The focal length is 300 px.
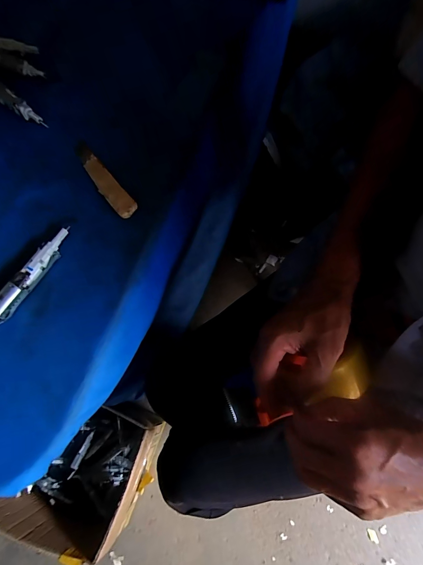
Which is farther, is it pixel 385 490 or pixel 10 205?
pixel 10 205

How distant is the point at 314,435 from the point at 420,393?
0.13 metres

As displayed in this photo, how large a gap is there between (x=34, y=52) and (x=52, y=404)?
1.434ft

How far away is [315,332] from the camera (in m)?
0.27

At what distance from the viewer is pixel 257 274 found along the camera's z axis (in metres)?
0.97

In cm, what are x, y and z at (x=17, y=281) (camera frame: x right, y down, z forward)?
(-18.6, 0.2, 29.3)

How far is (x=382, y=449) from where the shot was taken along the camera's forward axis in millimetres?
211

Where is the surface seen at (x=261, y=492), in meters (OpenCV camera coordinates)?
(0.061, 0.254, 0.333)

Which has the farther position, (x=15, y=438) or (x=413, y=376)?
(x=413, y=376)

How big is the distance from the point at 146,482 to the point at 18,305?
61.2cm

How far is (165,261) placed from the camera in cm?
37.2

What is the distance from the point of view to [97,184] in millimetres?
349

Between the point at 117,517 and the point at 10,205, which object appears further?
the point at 117,517

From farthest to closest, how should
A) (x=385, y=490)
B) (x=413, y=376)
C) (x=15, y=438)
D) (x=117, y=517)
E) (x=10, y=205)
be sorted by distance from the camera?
(x=117, y=517), (x=10, y=205), (x=413, y=376), (x=15, y=438), (x=385, y=490)

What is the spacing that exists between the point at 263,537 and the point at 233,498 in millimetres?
561

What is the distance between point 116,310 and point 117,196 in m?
0.12

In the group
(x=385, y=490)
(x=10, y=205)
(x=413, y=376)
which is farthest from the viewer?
(x=10, y=205)

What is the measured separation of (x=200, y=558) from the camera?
69.9 centimetres

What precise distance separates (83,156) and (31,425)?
0.29 metres

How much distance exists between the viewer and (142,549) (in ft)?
2.33

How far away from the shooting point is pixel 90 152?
1.204ft

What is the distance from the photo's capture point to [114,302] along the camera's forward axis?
0.997ft

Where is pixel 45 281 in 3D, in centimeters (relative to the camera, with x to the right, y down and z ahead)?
(-16.8, 0.2, 31.0)
